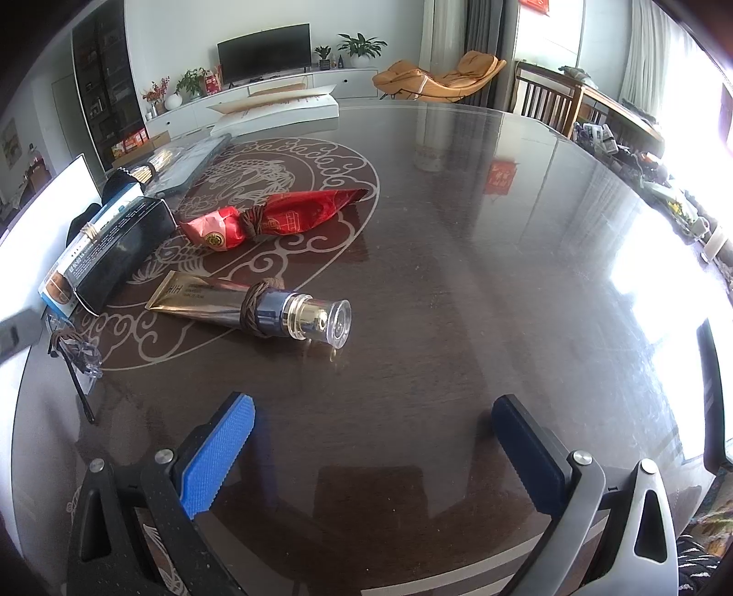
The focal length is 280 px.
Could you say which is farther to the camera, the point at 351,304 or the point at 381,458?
the point at 351,304

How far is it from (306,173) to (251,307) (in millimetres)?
181

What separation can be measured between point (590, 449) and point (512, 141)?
428 mm

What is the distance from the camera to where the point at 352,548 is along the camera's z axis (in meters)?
0.084

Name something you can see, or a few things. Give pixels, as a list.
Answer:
- brown band (250, 307)

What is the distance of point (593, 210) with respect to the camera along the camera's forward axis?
233 millimetres

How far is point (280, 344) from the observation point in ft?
0.458

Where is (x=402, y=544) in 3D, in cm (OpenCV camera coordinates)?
(1.3, 9.1, 8.5)

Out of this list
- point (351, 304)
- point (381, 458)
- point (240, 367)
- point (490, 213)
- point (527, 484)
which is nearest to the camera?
point (527, 484)

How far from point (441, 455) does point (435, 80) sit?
2.389 m

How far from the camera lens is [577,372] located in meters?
0.125

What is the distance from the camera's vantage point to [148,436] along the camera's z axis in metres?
0.105

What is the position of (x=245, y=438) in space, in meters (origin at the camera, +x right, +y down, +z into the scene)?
(-0.053, 0.052, 0.103)

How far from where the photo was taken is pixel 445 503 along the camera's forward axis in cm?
9.4

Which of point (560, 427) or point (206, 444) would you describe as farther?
point (560, 427)

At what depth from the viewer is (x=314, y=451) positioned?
4.27 inches

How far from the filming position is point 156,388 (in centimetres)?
12.1

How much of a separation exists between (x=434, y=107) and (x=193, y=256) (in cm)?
52.2
